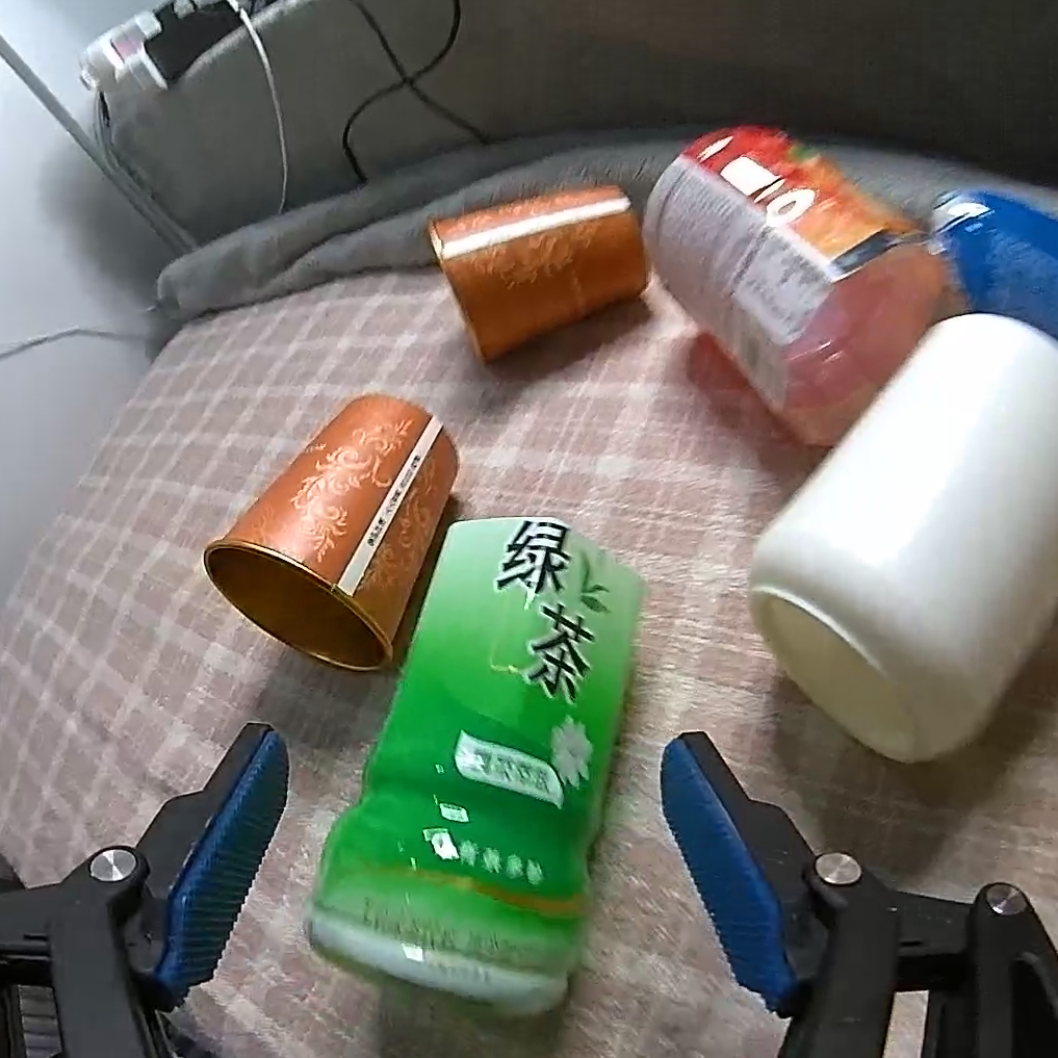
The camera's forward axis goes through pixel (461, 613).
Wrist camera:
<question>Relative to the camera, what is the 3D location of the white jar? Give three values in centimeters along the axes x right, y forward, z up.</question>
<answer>(8.8, 9.9, 0.6)</answer>
